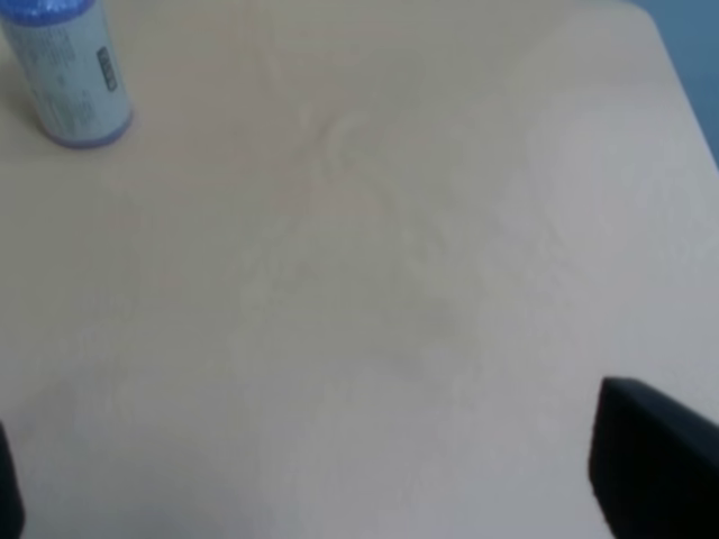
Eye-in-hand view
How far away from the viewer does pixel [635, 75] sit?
55.9 cm
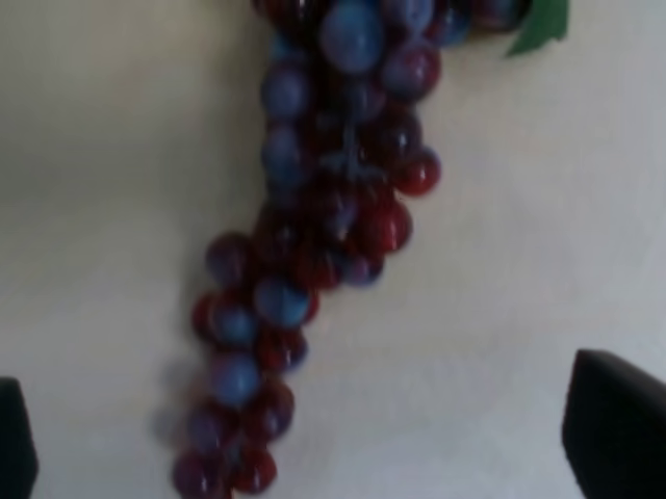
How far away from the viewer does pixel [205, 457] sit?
23.7 cm
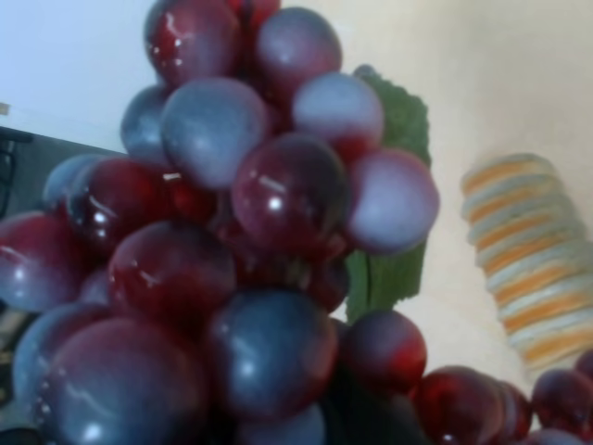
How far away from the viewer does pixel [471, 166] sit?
39.6 cm
